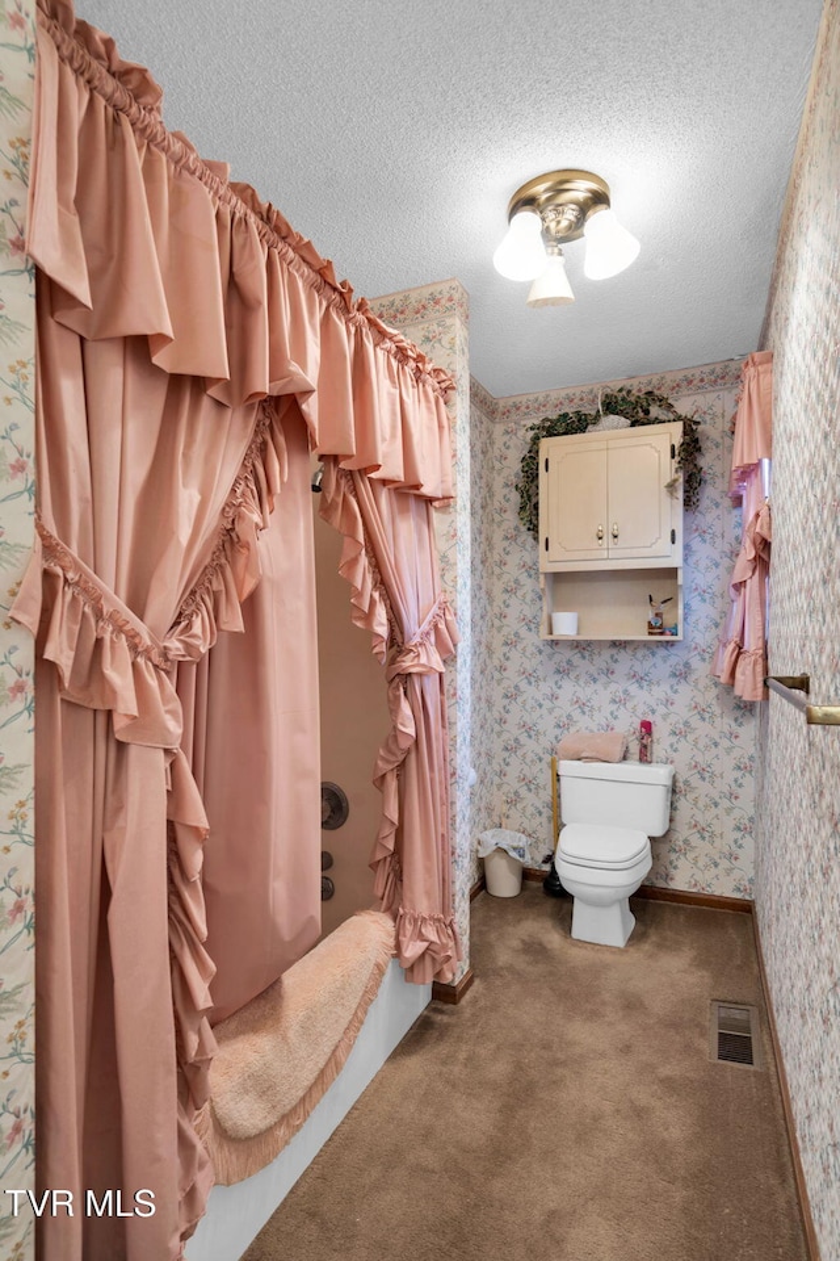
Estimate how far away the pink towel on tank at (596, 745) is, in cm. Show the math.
Edge pixels: (557, 747), (626, 747)
Physical size ≈ 35.4 cm
Apparent size = 626 - 557 = 69 px
Focal length ≈ 690 px
Distance = focal length * physical size / apparent size = 690 * 35.4 / 69 = 354.0 cm
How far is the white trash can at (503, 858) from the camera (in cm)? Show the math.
Edge pixels: (501, 827), (501, 898)
Physical size ≈ 36.5 cm
Apparent size = 898 - 827 = 71 px
Distance = focal length * physical size / apparent size = 690 * 36.5 / 71 = 354.7 cm
